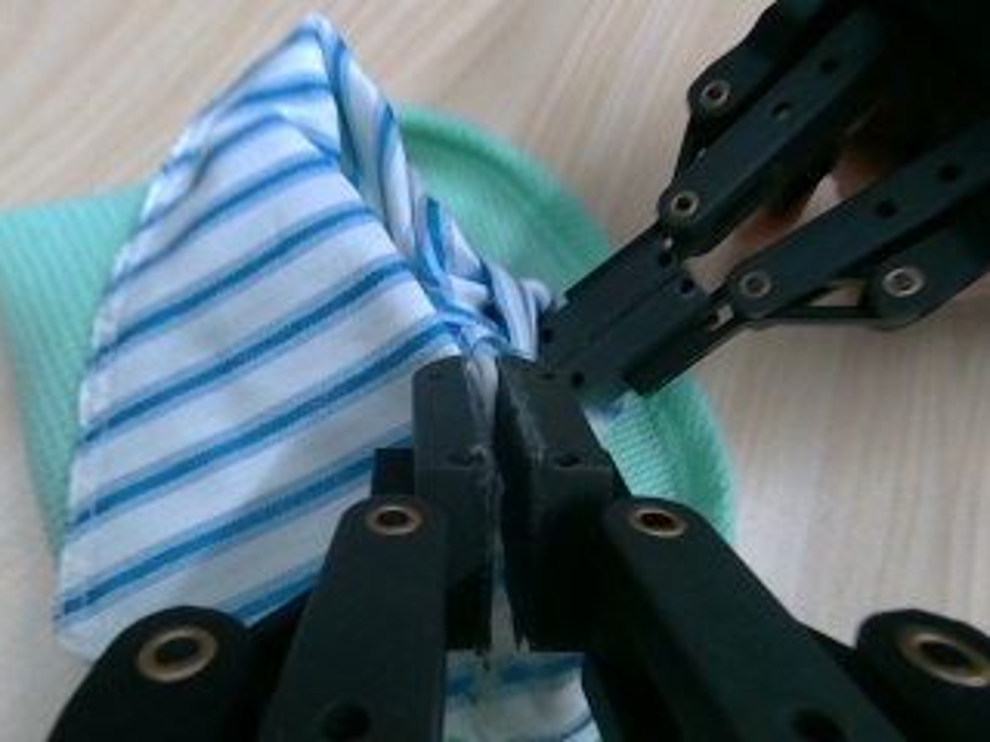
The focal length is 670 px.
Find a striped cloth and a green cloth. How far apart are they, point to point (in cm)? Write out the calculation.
Striped cloth: pixel (301, 282), depth ≈ 10.0 cm
Green cloth: pixel (47, 245), depth ≈ 15.5 cm
Gap across the image ≈ 7.1 cm
Depth gap = 15.5 − 10.0 = 5.5 cm
Straight-line distance = √(gap across the image² + depth gap²) = √(7.1² + 5.5²) = 9.0 cm
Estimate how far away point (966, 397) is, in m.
0.203
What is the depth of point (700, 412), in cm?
17.2
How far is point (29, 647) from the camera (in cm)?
12.6
